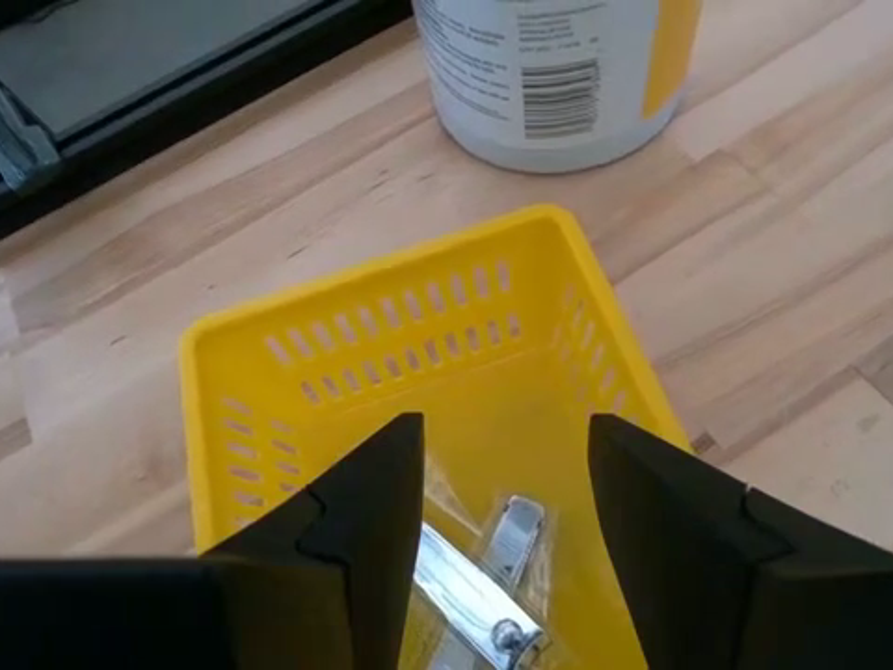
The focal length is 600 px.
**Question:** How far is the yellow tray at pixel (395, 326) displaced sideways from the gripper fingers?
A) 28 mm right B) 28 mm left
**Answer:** B

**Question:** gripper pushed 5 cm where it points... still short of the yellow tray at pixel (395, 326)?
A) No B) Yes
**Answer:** B

